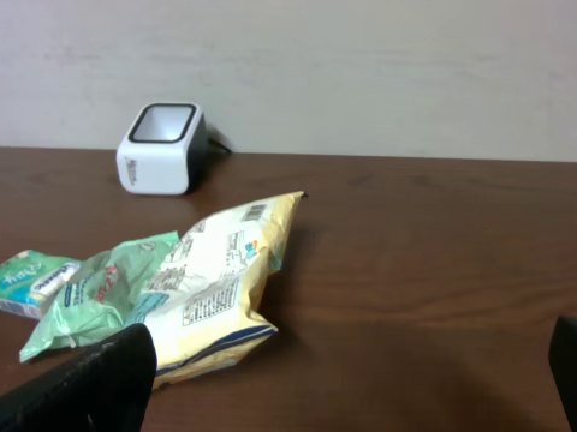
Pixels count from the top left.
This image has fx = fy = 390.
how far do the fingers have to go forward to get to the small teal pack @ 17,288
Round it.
Around 18 cm.
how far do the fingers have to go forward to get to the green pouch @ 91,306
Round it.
Around 15 cm.
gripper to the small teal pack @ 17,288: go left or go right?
Left.
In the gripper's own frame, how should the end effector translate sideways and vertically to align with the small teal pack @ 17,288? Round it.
Left 26 cm, then down 11 cm.
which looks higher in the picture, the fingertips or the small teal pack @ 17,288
The small teal pack @ 17,288.
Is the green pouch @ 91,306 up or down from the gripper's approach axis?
Down.
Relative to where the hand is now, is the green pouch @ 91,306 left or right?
Left.
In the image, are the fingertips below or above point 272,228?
Below.
